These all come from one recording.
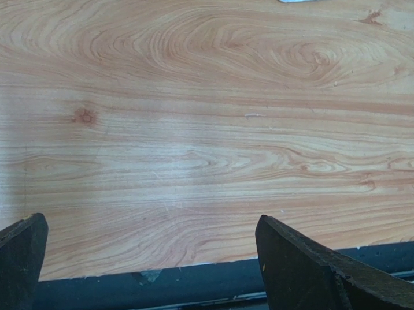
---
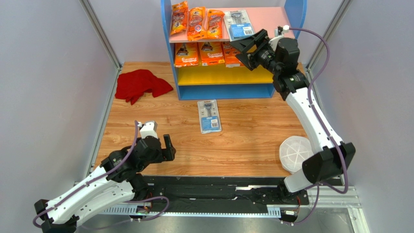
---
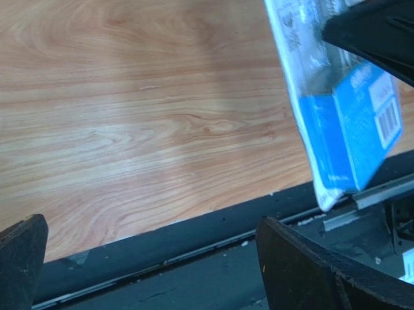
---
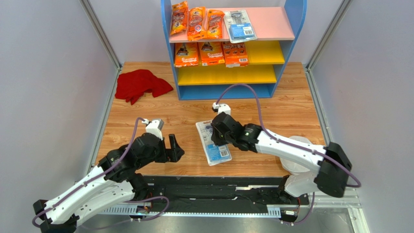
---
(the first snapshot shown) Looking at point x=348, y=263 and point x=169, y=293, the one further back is point x=169, y=293.
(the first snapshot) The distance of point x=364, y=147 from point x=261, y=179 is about 10.7 centimeters.
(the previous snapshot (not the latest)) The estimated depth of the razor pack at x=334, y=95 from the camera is 22.1 centimeters.
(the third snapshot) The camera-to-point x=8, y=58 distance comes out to 24.9 centimeters.
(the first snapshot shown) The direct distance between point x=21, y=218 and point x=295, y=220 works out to 22.0 centimeters.
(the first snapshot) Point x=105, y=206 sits 26.2 centimeters from the camera.
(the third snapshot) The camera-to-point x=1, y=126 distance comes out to 24.7 centimeters.
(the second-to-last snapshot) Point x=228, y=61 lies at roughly 35.0 centimeters from the camera.
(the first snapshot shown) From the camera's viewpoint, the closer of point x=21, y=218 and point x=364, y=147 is point x=21, y=218.
